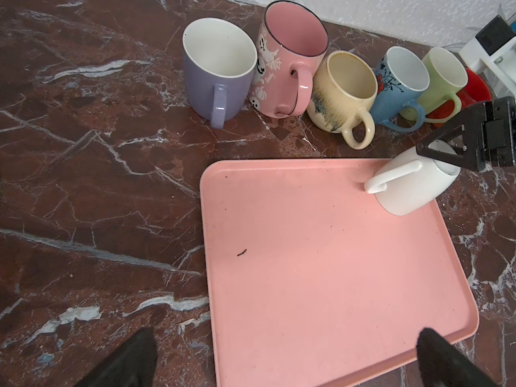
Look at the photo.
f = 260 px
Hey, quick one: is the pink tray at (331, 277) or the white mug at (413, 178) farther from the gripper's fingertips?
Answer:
the white mug
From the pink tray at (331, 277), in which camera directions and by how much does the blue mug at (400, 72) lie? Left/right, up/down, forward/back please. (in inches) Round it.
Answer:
5 in right, 11 in up and 3 in forward
